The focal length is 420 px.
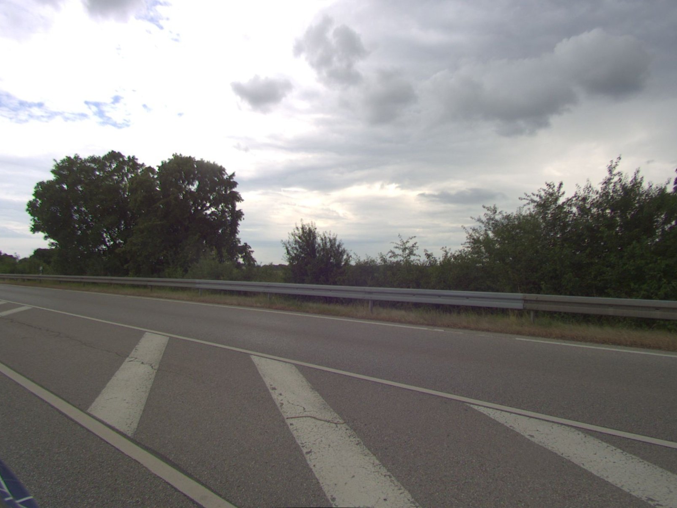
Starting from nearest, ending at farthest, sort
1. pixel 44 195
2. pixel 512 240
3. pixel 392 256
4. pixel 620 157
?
pixel 620 157
pixel 512 240
pixel 392 256
pixel 44 195

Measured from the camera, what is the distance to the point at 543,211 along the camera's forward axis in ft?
34.4

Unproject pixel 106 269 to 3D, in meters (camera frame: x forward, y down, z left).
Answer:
(27.73, 1.02, 15.49)

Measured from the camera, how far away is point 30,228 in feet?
99.4

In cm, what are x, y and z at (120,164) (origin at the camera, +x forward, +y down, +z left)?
(3250, -681, 1709)

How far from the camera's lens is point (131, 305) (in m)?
14.4

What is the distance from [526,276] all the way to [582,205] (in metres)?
2.17

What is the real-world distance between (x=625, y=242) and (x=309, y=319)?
7.30 meters

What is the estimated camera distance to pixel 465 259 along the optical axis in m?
11.4

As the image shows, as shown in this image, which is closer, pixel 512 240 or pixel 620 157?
pixel 620 157

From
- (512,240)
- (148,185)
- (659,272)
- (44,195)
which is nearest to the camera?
(659,272)

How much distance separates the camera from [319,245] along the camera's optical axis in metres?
15.1

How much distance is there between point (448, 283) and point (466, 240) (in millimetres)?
3099

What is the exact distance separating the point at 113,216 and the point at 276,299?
22.5m

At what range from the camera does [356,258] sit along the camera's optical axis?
1440 cm

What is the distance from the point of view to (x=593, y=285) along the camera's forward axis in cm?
955

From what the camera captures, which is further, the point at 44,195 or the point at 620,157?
the point at 44,195

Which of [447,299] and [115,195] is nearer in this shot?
[447,299]

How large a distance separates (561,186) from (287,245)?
883cm

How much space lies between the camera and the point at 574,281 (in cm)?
945

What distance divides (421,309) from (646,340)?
554 centimetres

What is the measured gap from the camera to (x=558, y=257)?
32.2 ft

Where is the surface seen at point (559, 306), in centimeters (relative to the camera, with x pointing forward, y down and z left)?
(825, 98, -424)
